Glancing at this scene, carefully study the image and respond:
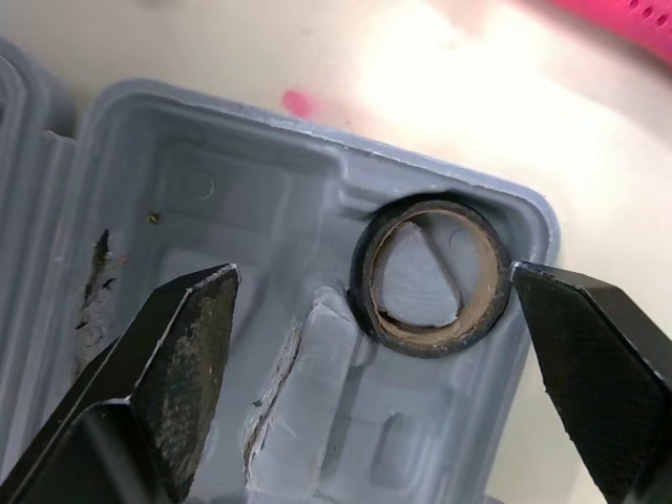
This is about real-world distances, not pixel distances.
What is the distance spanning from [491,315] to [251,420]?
0.228 feet

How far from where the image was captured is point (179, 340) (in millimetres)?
66

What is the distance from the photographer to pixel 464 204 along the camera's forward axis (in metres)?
0.11

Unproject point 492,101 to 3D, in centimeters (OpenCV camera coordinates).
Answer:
(4.3, -4.2, 11.3)

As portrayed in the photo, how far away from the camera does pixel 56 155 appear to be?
9.3cm

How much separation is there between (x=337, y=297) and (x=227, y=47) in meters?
0.07

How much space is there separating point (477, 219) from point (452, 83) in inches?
1.55

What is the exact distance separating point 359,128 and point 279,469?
0.312 ft

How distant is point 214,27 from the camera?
10.6 centimetres

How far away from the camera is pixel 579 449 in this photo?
74mm

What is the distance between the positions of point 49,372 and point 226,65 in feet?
0.29

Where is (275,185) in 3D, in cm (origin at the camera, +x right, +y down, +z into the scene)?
(-1.6, -1.7, 10.4)

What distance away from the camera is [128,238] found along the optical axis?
10.4 centimetres

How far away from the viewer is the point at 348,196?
0.10m

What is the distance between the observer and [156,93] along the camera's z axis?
9.1 cm

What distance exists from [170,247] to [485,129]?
9.1 centimetres

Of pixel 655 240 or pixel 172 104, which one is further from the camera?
pixel 655 240

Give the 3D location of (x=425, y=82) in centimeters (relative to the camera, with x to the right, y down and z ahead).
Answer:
(2.4, -4.7, 11.2)

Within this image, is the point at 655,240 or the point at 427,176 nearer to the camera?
the point at 427,176

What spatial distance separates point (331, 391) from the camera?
10.8 centimetres
